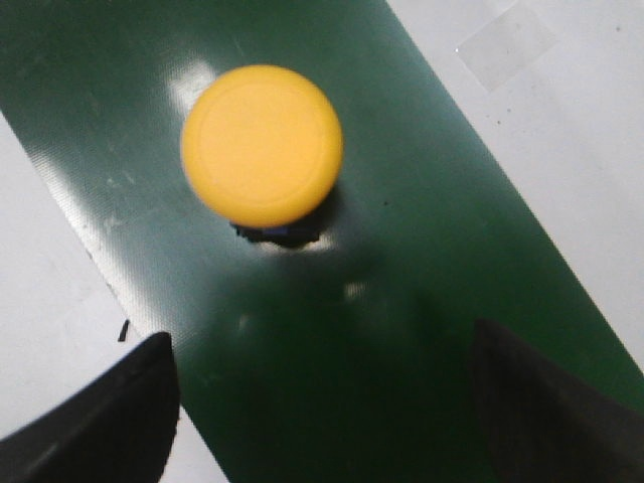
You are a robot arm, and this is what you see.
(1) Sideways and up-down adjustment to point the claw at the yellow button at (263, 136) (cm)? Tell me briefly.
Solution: Just 1.5 cm to the left and 5.2 cm up.
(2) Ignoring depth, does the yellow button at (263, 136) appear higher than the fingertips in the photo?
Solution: Yes.
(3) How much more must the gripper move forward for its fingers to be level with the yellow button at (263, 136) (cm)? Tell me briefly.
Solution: Around 1.0 cm forward.
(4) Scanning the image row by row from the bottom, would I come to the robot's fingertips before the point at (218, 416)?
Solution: No.
